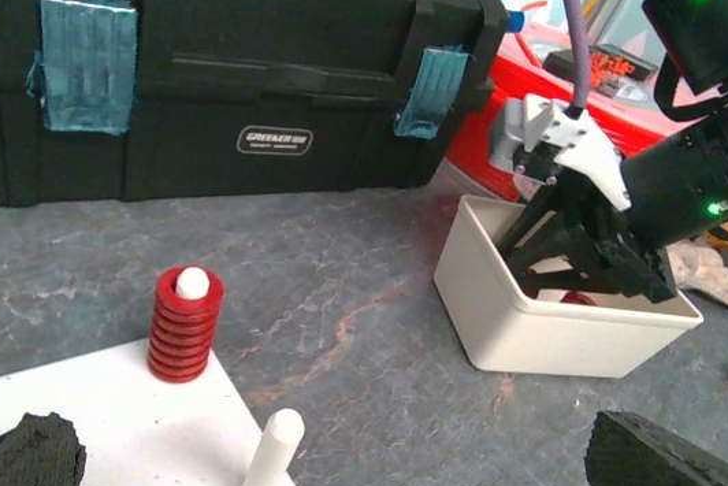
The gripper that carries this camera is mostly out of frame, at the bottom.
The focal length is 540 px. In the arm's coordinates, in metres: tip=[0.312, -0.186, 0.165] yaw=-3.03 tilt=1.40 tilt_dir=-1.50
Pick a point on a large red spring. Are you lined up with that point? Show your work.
Large red spring: pixel (186, 314)
Going straight down, the gripper lands: below the picture
Error right in the picture ≈ -0.049 m
Error up in the picture ≈ 0.128 m
Picture right, in the arm's axes = (cos(yaw), sin(yaw)) = (cos(-3.03), sin(-3.03)) = (-0.994, -0.111)
Picture up, in the arm's axes = (-sin(yaw), cos(yaw)) = (0.111, -0.994)
Move = error right × picture right + error up × picture up = -0.049 × (-0.994, -0.111) + 0.128 × (0.111, -0.994) = (0.063, -0.122) m
Target = tip + move = (0.312, -0.186) + (0.063, -0.122) = (0.375, -0.308) m
Distance to move = √(0.063² + (-0.122)²) = 0.137 m
Lined up (within 0.02 m)? 0.137 ≥ 0.02, so no
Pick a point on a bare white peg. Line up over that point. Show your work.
Bare white peg: pixel (283, 430)
Going straight down, the gripper lands: below the picture
Error right in the picture ≈ 0.000 m
Error up in the picture ≈ 0.069 m
Picture right, in the arm's axes = (cos(yaw), sin(yaw)) = (cos(-3.03), sin(-3.03)) = (-0.994, -0.111)
Picture up, in the arm's axes = (-sin(yaw), cos(yaw)) = (0.111, -0.994)
Move = error right × picture right + error up × picture up = 0.000 × (-0.994, -0.111) + 0.069 × (0.111, -0.994) = (0.008, -0.069) m
Target = tip + move = (0.312, -0.186) + (0.008, -0.069) = (0.320, -0.255) m
Distance to move = √(0.008² + (-0.069)²) = 0.069 m
Lined up already (within 0.02 m)? 0.069 ≥ 0.02, so no
